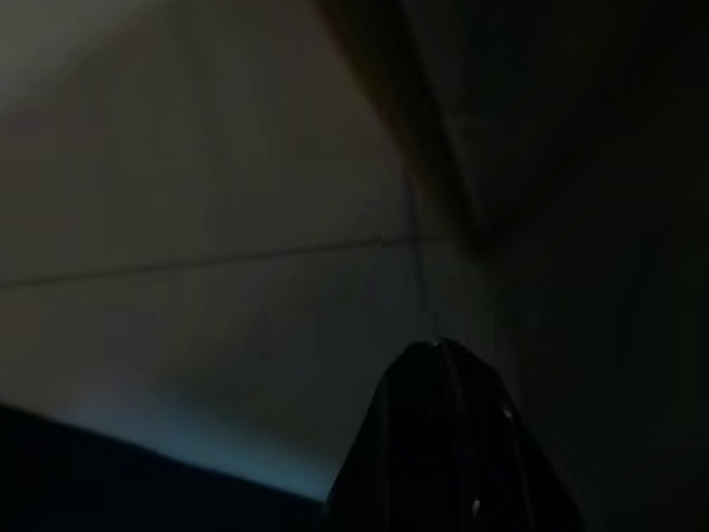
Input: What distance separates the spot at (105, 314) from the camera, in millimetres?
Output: 826 millimetres
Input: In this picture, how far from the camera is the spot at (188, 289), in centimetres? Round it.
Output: 83 centimetres
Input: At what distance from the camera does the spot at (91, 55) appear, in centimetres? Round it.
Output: 93 centimetres
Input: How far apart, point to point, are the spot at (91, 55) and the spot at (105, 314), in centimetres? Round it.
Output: 35 centimetres
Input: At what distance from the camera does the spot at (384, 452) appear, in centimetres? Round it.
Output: 9 centimetres
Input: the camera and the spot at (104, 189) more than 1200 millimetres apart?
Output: No
